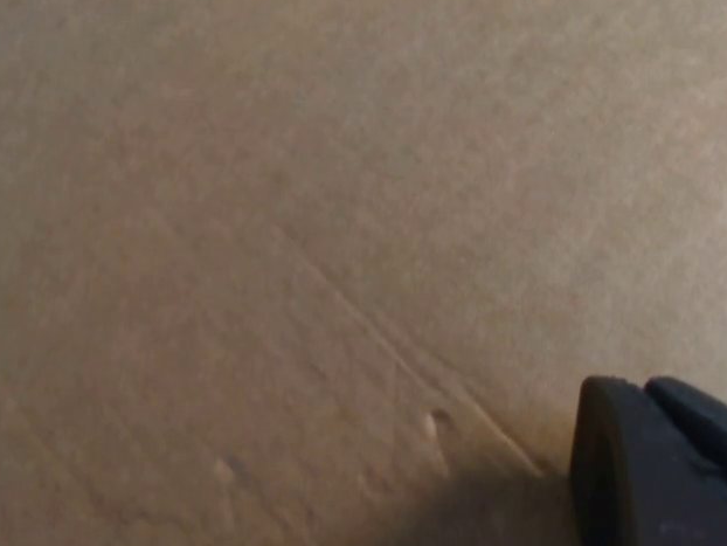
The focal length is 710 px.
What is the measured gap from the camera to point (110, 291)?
0.367ft

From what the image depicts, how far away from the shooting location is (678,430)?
3.79 inches

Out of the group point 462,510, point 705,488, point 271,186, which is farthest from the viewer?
point 271,186

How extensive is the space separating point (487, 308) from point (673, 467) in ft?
0.128

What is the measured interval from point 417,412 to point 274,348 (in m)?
0.024

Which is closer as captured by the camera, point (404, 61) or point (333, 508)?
point (333, 508)

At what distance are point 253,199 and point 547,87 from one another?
6.1cm

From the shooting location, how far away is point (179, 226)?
118 millimetres

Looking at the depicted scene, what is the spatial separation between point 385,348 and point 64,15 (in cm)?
9.1

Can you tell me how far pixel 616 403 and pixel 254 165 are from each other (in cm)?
7.0

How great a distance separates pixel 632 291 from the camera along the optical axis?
0.387 feet

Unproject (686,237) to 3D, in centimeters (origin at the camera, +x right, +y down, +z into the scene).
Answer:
(5.6, -0.6, 12.3)

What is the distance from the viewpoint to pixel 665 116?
0.136 metres

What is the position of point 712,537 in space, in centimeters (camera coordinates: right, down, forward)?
(3.5, 2.7, 7.2)

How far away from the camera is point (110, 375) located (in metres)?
0.106

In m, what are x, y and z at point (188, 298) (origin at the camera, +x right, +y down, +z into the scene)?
(-0.027, 0.004, 0.112)

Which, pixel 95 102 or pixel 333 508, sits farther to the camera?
pixel 95 102

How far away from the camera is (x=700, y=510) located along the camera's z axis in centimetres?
7.6

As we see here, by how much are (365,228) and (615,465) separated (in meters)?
0.054

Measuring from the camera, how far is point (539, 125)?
0.436 ft

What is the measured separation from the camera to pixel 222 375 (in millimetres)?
106

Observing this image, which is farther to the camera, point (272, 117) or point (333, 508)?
point (272, 117)

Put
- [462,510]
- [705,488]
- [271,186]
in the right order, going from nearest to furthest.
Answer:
[705,488] → [462,510] → [271,186]
